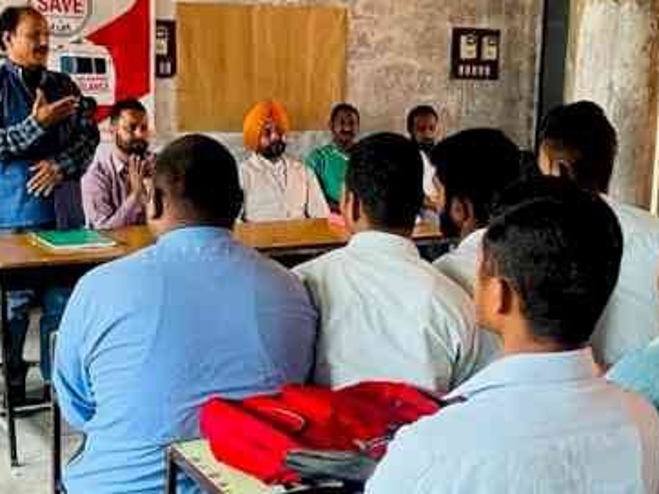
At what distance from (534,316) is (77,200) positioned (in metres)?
3.48

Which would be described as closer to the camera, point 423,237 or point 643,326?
point 643,326

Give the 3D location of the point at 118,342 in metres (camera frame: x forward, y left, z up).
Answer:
(2.25, 0.44, -0.20)

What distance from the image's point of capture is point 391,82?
7565 millimetres

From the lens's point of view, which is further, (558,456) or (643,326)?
(643,326)

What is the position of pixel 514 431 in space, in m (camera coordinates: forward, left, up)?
(1.42, -0.24, -0.24)

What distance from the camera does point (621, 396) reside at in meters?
1.52

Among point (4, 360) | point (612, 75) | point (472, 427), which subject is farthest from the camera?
point (612, 75)

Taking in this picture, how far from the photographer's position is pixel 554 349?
1560 mm

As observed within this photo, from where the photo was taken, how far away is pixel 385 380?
7.71 ft

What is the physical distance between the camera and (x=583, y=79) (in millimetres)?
6640

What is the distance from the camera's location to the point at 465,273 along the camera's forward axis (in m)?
2.64

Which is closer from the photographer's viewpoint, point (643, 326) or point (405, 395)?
point (405, 395)

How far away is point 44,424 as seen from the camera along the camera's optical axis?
4.43 meters

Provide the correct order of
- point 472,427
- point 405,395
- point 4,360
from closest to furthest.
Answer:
point 472,427
point 405,395
point 4,360

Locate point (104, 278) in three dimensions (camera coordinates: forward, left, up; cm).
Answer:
(228, 47, -7)

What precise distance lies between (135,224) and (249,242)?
0.76 metres

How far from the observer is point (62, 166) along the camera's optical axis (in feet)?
15.1

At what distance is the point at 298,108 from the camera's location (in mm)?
7256

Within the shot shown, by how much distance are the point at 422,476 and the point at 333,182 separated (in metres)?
5.35

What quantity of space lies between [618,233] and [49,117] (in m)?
3.21

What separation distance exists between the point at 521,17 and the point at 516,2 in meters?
0.11

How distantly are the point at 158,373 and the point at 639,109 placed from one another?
4.92 meters
